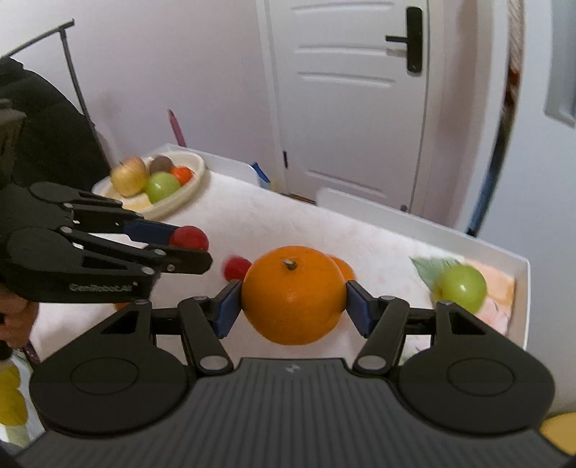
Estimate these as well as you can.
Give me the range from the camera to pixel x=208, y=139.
116.1 cm
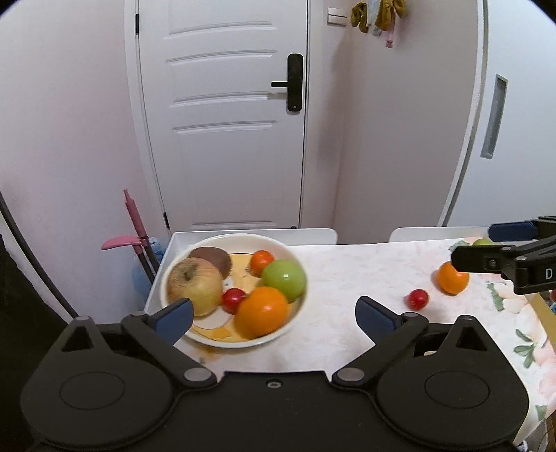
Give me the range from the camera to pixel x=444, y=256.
42.6 cm
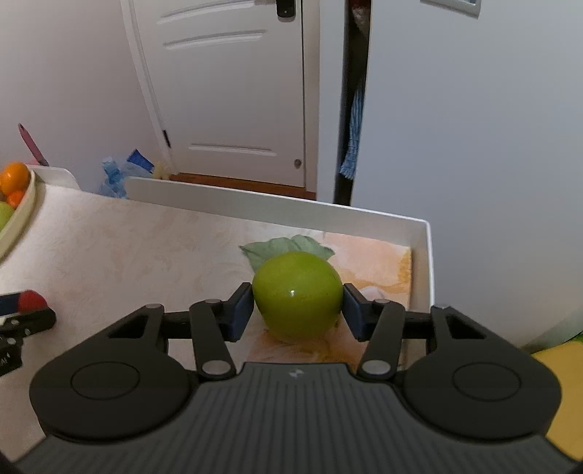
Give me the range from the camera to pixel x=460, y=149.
20.2 cm
